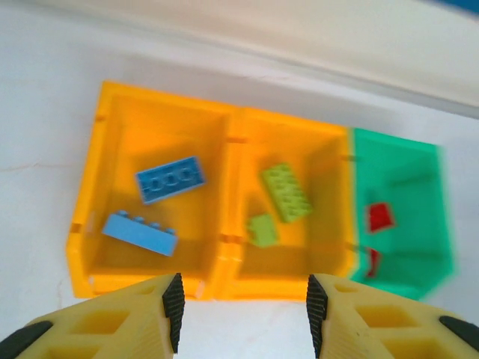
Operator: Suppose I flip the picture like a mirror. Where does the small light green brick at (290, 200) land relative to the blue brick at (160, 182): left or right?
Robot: Left.
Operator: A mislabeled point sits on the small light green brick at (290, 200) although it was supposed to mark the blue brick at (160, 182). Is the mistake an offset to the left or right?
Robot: Right.
